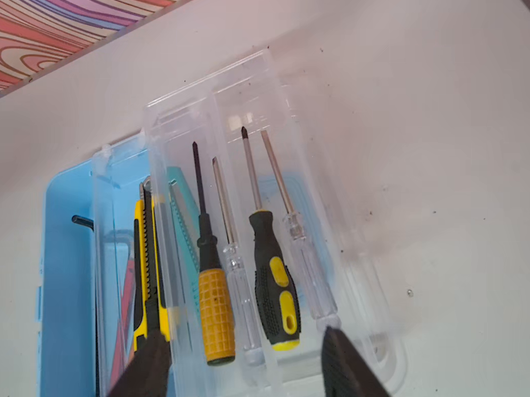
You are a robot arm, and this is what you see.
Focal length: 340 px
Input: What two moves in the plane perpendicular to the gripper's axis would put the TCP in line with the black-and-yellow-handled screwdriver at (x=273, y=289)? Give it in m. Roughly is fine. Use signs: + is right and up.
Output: (0.02, -0.08)
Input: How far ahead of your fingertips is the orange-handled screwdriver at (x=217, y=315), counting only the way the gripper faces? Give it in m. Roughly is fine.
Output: 0.10
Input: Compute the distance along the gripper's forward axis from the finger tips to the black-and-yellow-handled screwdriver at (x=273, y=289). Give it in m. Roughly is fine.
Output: 0.10
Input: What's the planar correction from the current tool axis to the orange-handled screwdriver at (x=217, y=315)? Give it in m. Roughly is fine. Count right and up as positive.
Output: (-0.01, -0.11)
